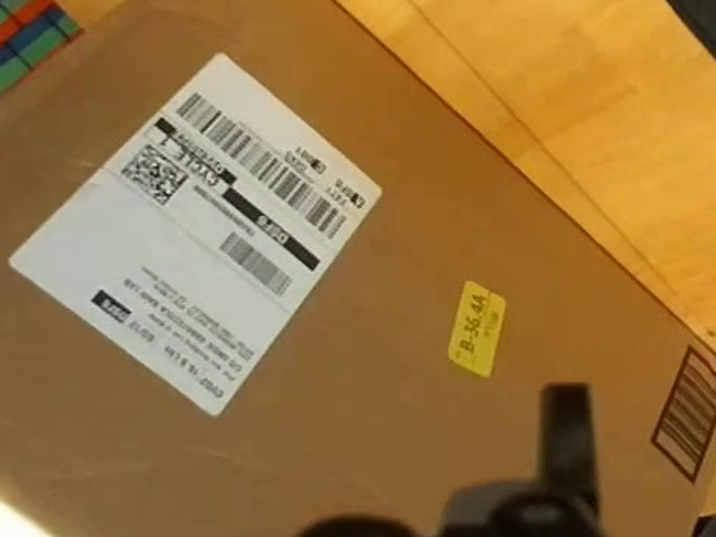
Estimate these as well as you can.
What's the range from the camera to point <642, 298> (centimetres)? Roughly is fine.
63 centimetres.
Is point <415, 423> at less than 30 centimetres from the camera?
No.
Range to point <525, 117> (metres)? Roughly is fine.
0.60 metres.
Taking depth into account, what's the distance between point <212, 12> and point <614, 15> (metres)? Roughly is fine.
0.20 metres.
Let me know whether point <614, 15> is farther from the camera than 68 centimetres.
No.
